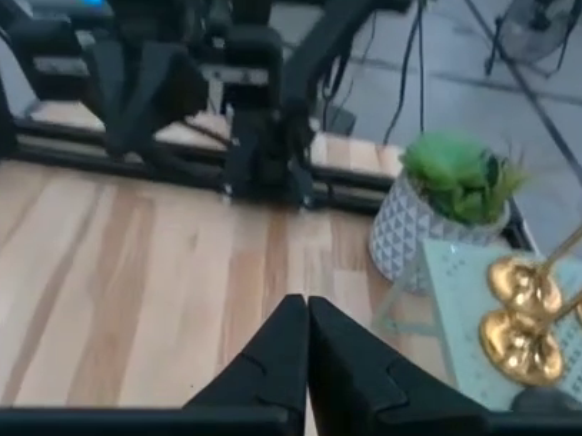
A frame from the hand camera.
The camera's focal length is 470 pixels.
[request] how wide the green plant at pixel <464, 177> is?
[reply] 12.1 centimetres
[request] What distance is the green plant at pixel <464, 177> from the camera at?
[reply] 50.2 centimetres
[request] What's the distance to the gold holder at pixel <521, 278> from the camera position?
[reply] 39.7 centimetres
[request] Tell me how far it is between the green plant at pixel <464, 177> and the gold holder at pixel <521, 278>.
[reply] 14.4 centimetres
